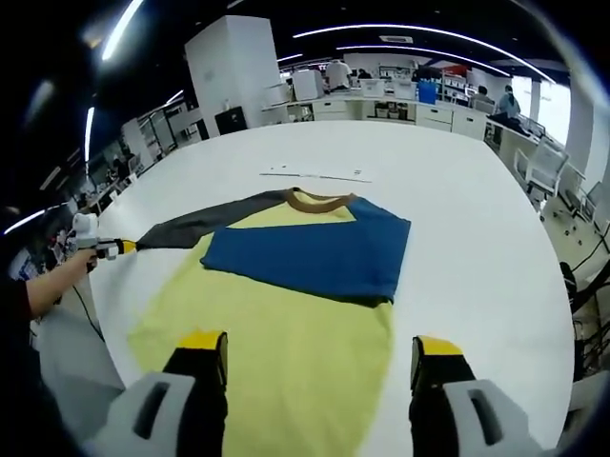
What's the as-the-crow-flies distance from the spot at pixel [189, 210] to the white table at [477, 247]?
Answer: Around 61.9 cm.
Quick one: the spot at pixel [308, 323] or the spot at pixel [189, 210], which is farther out from the camera?
Answer: The spot at pixel [189, 210], by depth.
Report the depth difference of the spot at pixel [311, 126] with respect to the white table at [477, 247].
Answer: By about 60.5 cm.
Please tell me the depth of the spot at pixel [436, 311] as seen from the camera.
Answer: It's 18.9 cm away.
